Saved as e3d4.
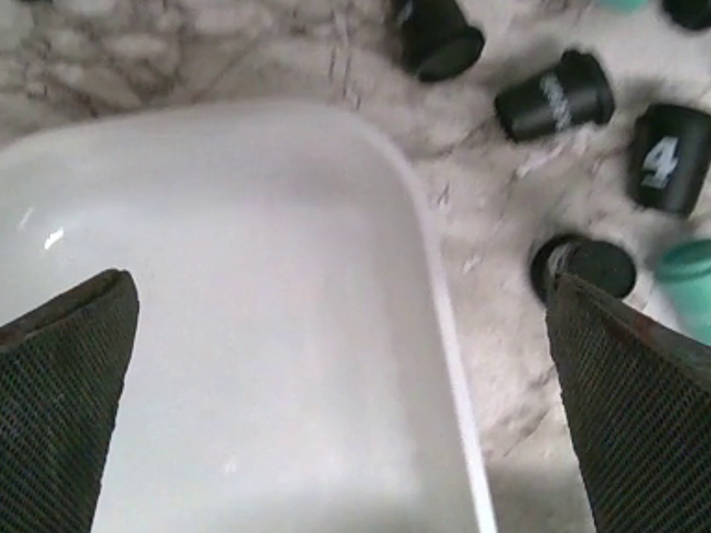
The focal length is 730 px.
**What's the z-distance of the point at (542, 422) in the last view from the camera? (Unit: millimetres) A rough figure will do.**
303

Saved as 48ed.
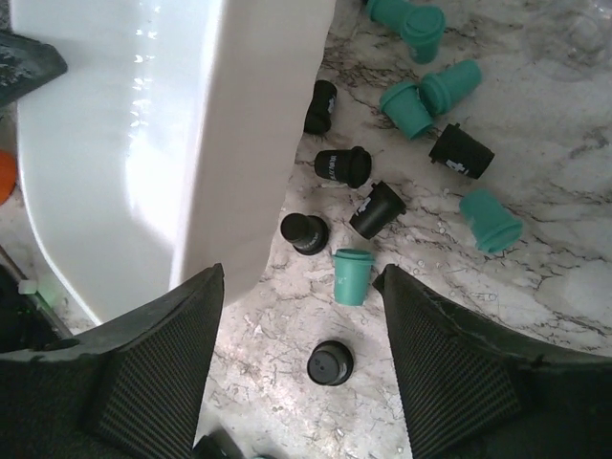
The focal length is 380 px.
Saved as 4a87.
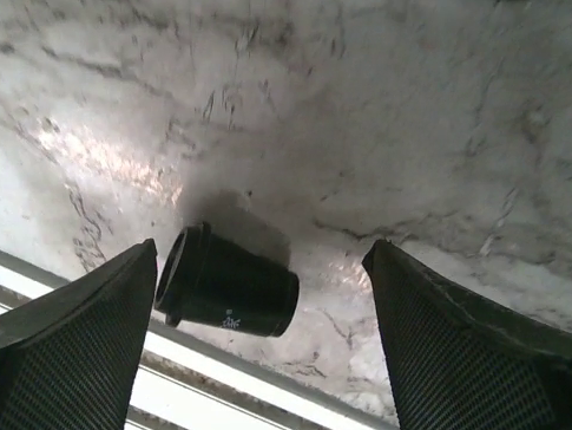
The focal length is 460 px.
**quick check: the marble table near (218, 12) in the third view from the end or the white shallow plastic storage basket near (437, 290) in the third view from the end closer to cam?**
white shallow plastic storage basket

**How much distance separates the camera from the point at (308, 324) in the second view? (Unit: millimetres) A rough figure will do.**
334

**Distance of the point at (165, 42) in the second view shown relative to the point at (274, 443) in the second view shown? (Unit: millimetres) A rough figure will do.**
319

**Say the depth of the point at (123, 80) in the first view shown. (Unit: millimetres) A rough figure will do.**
295

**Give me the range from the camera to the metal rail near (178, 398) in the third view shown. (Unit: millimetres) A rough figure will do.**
198

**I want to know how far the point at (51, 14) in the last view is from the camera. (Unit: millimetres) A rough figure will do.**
150

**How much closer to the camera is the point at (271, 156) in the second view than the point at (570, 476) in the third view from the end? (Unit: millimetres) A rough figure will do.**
143

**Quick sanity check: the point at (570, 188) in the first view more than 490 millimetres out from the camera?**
no

